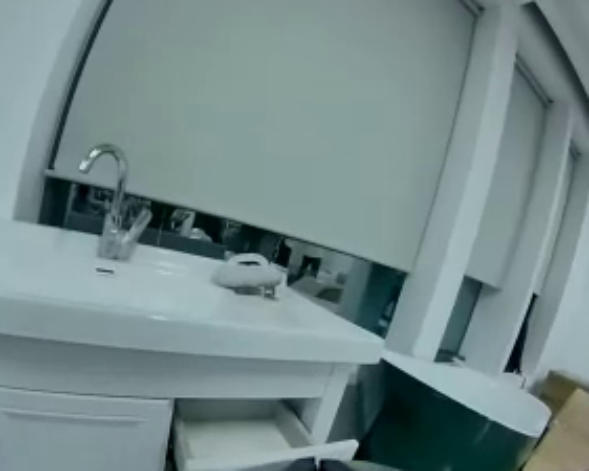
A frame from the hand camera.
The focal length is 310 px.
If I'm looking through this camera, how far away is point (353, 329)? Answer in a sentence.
I'd estimate 0.61 m.
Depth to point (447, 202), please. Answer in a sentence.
The depth is 1.53 m.
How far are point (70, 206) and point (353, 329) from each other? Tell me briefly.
Roughly 1.01 m.
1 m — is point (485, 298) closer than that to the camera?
Nope.
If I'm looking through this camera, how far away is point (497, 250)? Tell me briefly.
About 1.98 m from the camera.
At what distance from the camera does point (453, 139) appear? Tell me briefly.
1.59 m.
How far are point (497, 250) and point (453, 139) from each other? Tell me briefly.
Somewhere around 0.91 m.
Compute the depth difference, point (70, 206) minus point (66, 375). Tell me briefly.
Around 0.63 m deeper.
